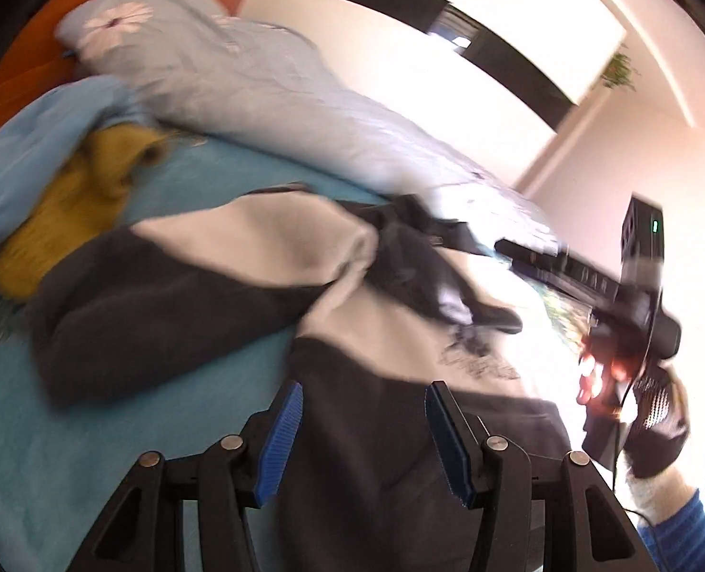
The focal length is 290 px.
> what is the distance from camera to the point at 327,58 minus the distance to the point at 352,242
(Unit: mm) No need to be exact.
1003
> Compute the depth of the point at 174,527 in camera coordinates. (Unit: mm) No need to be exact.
46
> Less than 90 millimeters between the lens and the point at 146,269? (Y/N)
N
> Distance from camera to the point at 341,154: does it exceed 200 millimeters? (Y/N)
Y
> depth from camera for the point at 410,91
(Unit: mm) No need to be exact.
1385
